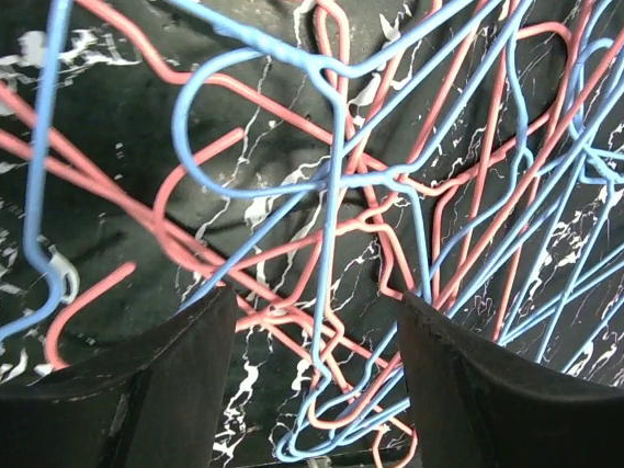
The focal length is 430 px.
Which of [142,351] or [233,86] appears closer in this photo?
[142,351]

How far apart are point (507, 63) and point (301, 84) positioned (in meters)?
0.095

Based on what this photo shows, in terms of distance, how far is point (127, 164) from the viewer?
16.8 centimetres

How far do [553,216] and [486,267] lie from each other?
61 millimetres

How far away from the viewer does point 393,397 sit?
1.015ft

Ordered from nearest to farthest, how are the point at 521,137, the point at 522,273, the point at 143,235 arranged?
the point at 143,235 < the point at 521,137 < the point at 522,273

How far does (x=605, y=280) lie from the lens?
35.5cm

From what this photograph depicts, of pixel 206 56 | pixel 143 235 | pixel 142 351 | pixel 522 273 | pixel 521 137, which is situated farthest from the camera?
pixel 522 273

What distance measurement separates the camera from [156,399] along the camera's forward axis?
0.078 m

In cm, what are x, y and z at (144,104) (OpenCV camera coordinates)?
(-6.2, -4.8, 16.0)

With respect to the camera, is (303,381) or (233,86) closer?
(233,86)

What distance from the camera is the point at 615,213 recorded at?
0.314 metres

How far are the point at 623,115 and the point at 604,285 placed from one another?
0.523ft

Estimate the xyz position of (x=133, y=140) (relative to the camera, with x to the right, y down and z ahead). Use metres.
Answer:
(-0.068, -0.035, 0.165)

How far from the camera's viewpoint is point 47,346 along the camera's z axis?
186mm

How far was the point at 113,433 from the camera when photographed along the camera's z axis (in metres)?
0.062

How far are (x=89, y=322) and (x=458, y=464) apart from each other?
17.1 cm

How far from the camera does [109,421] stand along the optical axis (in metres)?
0.061

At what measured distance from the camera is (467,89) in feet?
0.610

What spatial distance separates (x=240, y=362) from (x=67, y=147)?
5.55 inches

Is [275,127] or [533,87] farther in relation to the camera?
[533,87]

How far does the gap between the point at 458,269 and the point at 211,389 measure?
180mm

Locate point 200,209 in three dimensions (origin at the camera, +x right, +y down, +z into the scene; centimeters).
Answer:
(-4.9, -1.0, 18.8)
